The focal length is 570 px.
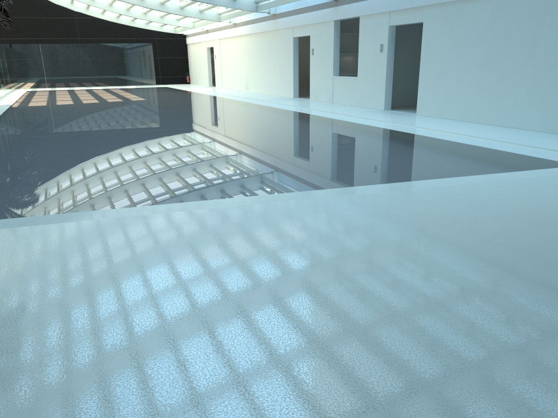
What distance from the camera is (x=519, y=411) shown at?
2292 millimetres

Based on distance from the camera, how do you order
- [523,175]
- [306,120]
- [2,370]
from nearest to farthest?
[2,370]
[523,175]
[306,120]

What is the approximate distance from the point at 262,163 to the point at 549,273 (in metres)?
5.55

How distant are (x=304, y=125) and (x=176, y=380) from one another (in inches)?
478

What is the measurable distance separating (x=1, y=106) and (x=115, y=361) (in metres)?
22.8

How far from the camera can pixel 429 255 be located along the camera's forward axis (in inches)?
171

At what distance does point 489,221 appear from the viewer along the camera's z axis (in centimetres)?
527

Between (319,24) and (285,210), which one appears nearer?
(285,210)

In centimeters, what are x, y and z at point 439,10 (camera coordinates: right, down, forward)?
(391, -477, 1495)

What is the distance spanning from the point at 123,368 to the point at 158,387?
28 centimetres

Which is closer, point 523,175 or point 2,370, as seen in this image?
point 2,370

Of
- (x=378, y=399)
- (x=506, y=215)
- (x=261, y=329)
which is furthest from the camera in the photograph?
(x=506, y=215)

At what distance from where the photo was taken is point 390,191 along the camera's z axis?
261 inches

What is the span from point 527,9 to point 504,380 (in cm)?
1144

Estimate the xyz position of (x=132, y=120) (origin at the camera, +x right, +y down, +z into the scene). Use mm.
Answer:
(-4069, -2407, 16443)

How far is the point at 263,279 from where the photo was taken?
3.89 meters

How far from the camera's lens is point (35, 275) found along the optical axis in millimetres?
4043

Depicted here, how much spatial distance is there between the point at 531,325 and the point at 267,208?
3277 mm

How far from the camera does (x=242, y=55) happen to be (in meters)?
30.8

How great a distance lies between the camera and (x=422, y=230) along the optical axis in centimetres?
501

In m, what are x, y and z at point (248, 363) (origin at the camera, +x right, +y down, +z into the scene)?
(-0.15, 0.76, 2.74)

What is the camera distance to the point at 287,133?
42.0 feet

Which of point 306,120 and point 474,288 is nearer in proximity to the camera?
point 474,288
